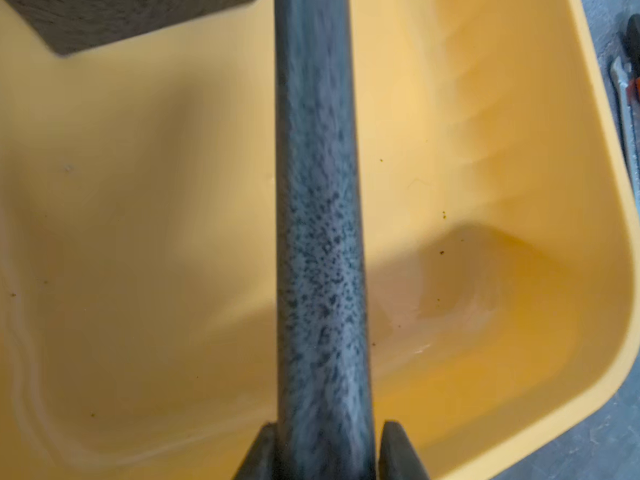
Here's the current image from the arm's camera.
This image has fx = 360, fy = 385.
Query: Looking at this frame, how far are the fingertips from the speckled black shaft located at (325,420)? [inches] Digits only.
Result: 1.2
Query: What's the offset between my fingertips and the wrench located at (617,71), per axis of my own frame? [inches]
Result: 8.2 to the right, 3.0 up, 8.8 forward
